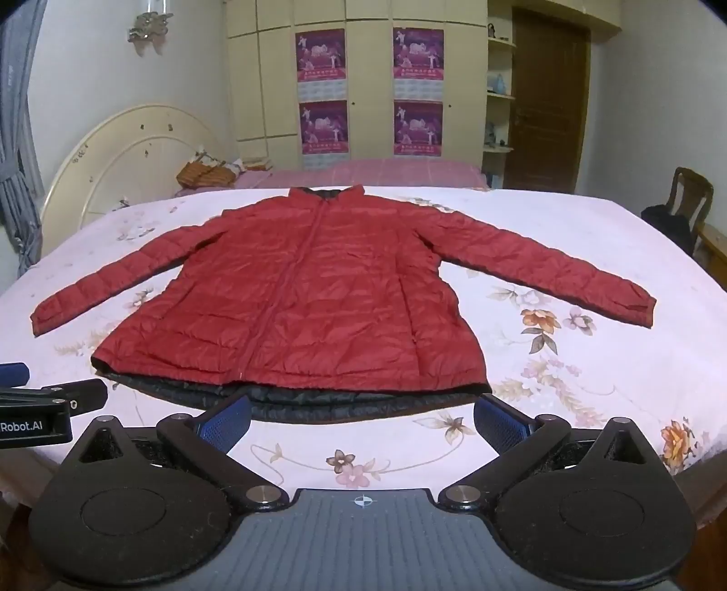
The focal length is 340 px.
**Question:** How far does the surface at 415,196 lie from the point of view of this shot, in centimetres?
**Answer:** 80.9 cm

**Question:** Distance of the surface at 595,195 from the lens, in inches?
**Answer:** 105.1 in

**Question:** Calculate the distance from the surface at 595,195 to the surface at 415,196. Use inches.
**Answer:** 117.5 in

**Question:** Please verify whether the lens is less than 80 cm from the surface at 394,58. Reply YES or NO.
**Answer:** NO

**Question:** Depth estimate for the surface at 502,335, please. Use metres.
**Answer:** 0.394 m

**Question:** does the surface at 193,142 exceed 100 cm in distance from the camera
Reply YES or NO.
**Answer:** YES

